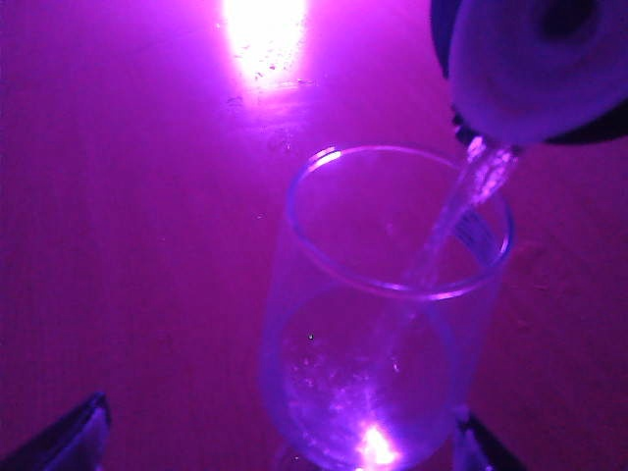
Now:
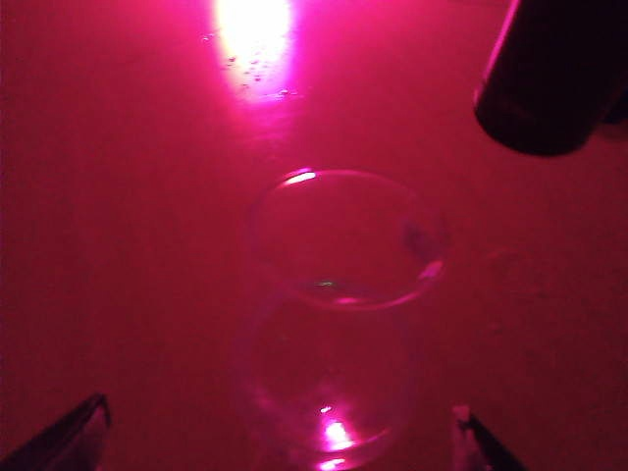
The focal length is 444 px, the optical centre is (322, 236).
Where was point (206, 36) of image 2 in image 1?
[219, 24]
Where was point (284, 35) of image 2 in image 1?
[298, 23]
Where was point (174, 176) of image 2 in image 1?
[188, 165]
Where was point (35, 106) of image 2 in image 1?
[48, 93]
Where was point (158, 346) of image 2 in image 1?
[175, 338]
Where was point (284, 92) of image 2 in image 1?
[299, 81]
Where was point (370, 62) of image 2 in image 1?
[387, 50]
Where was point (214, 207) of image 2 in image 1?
[230, 197]
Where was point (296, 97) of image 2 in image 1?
[312, 85]
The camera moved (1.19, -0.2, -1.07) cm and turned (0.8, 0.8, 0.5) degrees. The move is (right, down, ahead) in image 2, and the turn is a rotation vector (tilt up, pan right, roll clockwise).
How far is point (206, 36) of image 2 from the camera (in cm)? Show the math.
In image 1: (219, 24)
Lens distortion: small
Corrected for the turn = (219, 24) rotated by (-0.8, -0.8, -0.5) degrees = (211, 32)
Parallax in x = 211 − 206 = 5 px, too small to triangulate
Depth by eye ≈ 71.4 cm
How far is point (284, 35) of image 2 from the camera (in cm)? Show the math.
In image 1: (298, 23)
Lens distortion: small
Corrected for the turn = (298, 23) rotated by (-0.8, -0.8, -0.5) degrees = (290, 31)
Parallax in x = 290 − 284 = 6 px, too small to triangulate
Depth by eye ≈ 73.7 cm
